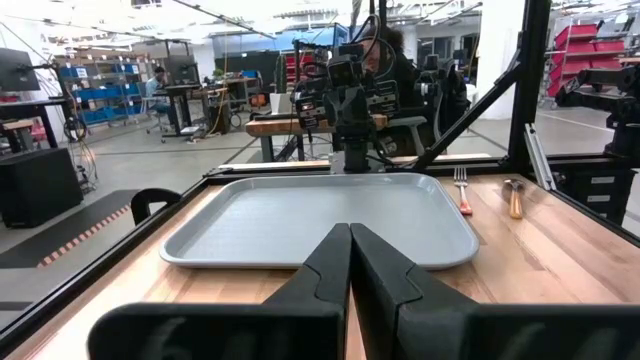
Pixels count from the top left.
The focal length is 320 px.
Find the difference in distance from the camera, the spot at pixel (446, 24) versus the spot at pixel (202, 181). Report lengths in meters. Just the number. 4.07
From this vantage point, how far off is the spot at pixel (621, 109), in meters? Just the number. 0.68
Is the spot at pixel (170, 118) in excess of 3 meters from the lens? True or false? True
